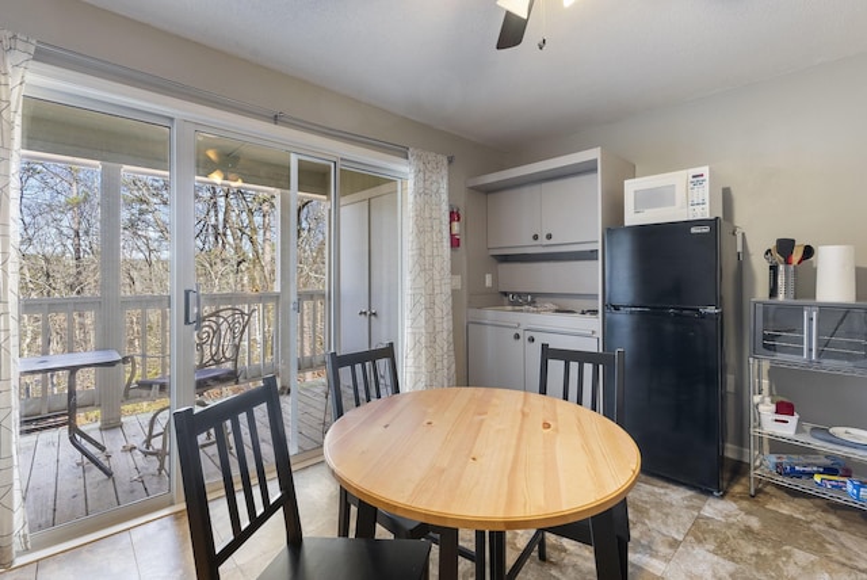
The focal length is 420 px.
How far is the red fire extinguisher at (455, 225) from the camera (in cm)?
356.6
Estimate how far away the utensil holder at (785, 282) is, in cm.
239.1
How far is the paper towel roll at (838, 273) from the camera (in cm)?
220.3
